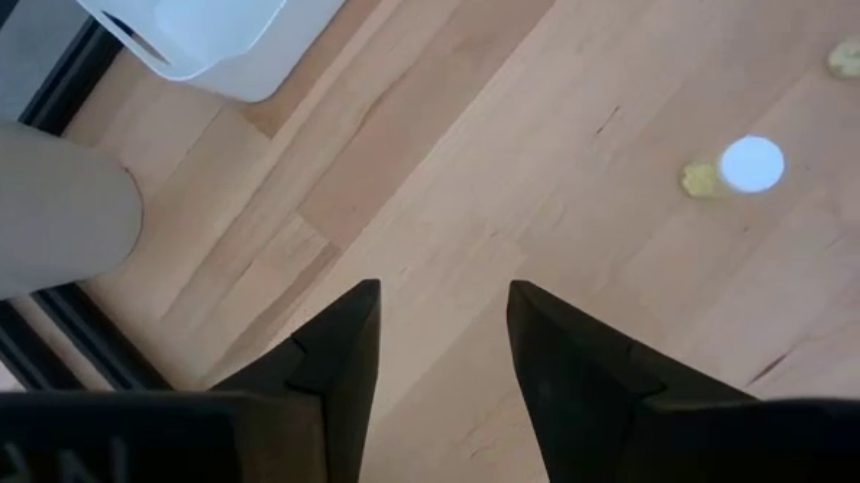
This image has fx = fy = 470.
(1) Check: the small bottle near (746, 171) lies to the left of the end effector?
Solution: no
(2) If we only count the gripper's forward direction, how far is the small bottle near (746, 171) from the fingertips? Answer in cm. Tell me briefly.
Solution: It's 12.2 cm.
